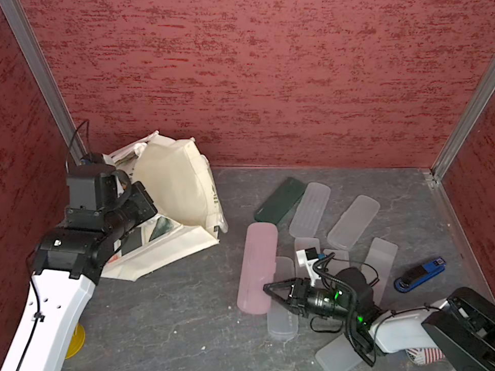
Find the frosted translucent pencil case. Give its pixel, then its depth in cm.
(351, 226), 108.4 cm
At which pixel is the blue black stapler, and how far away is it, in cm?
(433, 267), 96.4 cm
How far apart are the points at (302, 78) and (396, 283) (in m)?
0.60
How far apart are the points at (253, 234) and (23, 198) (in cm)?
58.2
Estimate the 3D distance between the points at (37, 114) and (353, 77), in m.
0.85
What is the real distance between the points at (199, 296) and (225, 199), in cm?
32.1
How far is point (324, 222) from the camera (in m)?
1.10
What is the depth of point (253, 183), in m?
1.20
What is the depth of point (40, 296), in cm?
44.0
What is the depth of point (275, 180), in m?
1.21
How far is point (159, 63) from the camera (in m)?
0.97
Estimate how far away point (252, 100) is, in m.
1.05
